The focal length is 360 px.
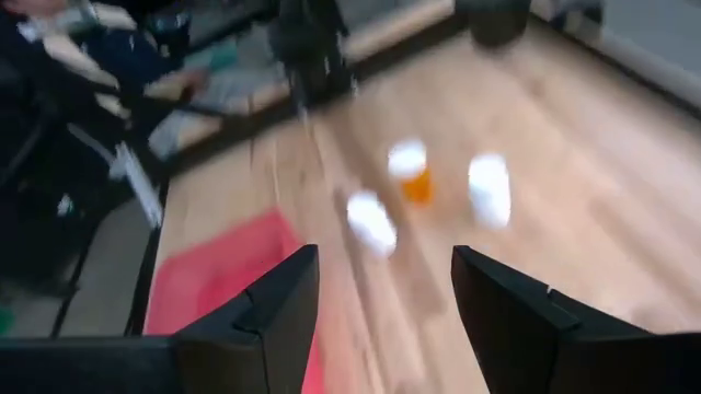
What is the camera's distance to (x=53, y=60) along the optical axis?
51.6cm

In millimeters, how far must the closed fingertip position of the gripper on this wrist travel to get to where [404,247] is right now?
324

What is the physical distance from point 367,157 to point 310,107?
0.205 metres

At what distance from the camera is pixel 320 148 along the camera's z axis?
604 millimetres

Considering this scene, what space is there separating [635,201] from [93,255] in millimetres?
846

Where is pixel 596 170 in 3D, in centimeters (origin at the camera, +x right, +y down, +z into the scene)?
(27.1, -3.0, 39.6)

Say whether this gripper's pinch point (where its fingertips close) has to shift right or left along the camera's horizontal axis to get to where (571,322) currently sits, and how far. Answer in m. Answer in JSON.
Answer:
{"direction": "right", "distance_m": 0.027}

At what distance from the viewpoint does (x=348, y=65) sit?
68.1cm

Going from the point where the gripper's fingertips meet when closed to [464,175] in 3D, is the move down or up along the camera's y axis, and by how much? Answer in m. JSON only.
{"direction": "up", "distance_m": 0.046}

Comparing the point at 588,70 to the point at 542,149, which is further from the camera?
the point at 588,70

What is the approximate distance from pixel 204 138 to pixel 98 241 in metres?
0.287

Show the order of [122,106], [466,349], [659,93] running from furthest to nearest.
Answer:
[122,106] → [659,93] → [466,349]

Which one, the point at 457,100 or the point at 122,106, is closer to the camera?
the point at 457,100

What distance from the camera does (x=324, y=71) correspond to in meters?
0.642

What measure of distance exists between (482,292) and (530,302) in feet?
0.053

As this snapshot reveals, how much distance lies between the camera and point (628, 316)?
304 mm

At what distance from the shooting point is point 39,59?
0.508 m

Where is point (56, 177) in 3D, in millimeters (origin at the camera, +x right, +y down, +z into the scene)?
(-588, -38, 695)

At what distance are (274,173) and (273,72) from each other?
13.92 inches

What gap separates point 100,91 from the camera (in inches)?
22.48

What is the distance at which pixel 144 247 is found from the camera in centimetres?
62.2

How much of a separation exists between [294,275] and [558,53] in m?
0.600

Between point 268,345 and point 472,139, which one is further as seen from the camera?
point 472,139

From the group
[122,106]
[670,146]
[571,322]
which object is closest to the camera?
[571,322]

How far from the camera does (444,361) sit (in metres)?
0.336

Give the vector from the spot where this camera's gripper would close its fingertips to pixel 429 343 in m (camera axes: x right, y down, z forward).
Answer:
(0.064, 0.126, 0.242)

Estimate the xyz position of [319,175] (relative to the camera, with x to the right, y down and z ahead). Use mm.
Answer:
(-55, -34, 562)
